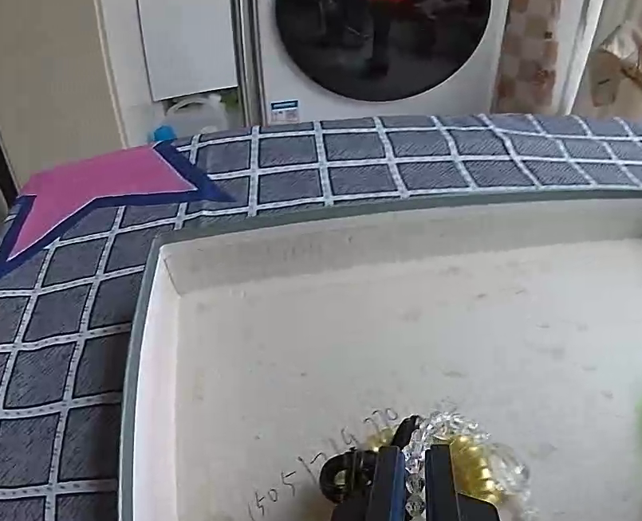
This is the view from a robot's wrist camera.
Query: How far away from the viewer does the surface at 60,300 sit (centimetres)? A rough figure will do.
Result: roughly 24 centimetres
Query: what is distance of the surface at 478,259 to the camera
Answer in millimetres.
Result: roughly 231 millimetres
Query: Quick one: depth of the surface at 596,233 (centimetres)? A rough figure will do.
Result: roughly 24 centimetres
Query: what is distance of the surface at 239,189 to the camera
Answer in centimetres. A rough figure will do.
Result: roughly 30 centimetres
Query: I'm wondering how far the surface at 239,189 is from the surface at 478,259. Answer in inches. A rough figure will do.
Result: roughly 6 inches
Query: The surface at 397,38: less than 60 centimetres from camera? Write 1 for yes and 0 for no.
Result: 0
